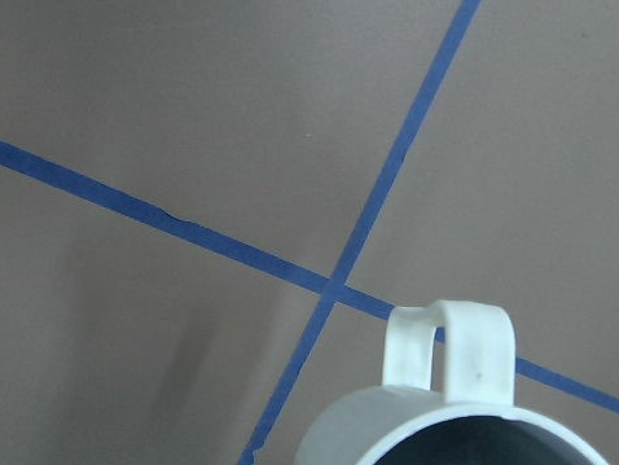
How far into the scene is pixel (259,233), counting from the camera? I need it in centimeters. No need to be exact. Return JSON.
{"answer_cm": 31}
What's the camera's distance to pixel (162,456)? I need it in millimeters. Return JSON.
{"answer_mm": 317}
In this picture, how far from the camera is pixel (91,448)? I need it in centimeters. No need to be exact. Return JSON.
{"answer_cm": 30}
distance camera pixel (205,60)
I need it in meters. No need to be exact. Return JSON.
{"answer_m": 0.28}
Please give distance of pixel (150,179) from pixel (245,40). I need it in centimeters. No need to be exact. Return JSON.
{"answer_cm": 8}
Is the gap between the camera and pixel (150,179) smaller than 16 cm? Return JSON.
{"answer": false}
